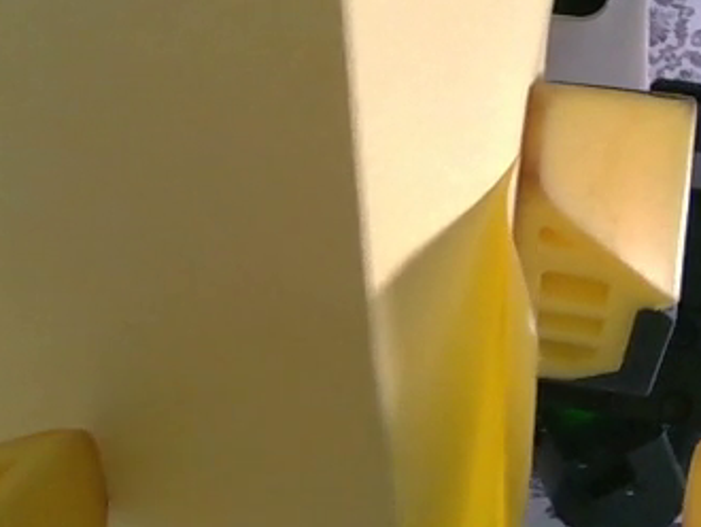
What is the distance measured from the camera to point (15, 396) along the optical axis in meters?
0.103

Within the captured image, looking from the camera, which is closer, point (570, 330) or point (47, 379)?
point (47, 379)

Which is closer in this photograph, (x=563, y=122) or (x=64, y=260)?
(x=64, y=260)

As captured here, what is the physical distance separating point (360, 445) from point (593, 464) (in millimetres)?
208

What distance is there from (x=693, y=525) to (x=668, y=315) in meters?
0.043

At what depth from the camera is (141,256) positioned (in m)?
0.091

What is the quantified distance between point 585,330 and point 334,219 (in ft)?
0.232

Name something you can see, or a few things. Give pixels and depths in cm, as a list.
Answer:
- paper [105,81]: 8.5 cm

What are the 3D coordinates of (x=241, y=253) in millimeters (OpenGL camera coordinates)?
(-11, 1, -89)

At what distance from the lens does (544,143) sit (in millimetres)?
120

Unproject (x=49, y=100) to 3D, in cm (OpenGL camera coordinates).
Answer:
(-3.1, 1.7, -8.7)

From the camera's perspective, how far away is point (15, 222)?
0.094 m

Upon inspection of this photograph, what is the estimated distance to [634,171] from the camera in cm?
12.2

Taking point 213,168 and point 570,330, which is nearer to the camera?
point 213,168

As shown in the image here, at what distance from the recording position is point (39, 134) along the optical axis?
0.089 m

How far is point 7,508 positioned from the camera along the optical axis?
0.254 feet

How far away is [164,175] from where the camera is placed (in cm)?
8.7
